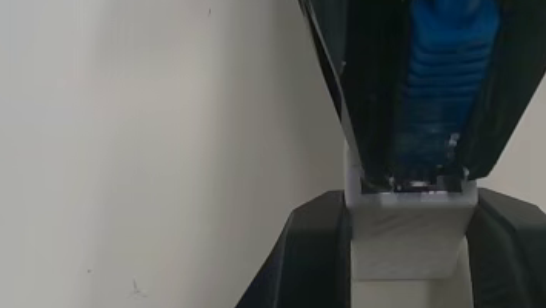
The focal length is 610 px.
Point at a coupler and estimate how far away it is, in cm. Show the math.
Location: (405, 233)
Edge pixels: (351, 215), (471, 215)
Apparent size = 471 − 351 = 120 px
Actual size ≈ 1.8 cm
Distance = focal length × actual size ÷ apparent size = 610 × 1.8 ÷ 120 = 9.2 cm
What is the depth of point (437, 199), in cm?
8.8
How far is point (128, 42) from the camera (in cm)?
14.1
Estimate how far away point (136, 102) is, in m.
0.133
